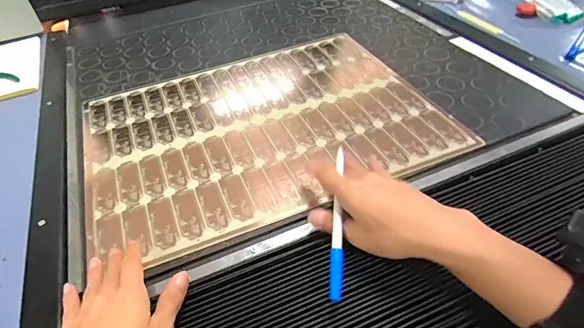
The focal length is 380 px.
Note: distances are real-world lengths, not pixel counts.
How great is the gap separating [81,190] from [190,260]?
0.19m

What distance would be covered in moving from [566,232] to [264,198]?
0.933 ft

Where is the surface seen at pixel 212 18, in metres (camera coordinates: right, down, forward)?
(-0.179, -0.324, 0.823)

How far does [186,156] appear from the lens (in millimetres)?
511

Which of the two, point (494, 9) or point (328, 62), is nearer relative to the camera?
point (328, 62)

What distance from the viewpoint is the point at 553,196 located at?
1.807ft

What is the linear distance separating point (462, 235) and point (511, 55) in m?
0.47

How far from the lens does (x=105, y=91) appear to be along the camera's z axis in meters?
0.63

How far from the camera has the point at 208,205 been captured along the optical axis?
1.465ft

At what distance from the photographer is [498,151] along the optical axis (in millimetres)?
495

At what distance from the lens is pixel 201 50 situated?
72.2cm

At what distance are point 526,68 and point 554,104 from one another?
8.0 centimetres

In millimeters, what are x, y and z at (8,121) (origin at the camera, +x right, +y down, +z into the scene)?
(-468, -70, 593)

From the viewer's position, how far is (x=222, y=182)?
472 millimetres

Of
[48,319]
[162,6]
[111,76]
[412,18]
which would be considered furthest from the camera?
[162,6]

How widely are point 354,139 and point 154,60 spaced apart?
42.7cm

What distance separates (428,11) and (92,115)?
2.219ft

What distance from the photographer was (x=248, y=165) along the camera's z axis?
0.49 meters

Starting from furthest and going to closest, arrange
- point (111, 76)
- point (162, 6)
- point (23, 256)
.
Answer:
point (162, 6) > point (111, 76) > point (23, 256)

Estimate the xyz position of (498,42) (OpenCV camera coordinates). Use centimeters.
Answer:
(36.6, -21.7, 69.2)

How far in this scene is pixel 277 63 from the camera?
2.189 feet

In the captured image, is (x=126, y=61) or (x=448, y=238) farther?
(x=126, y=61)
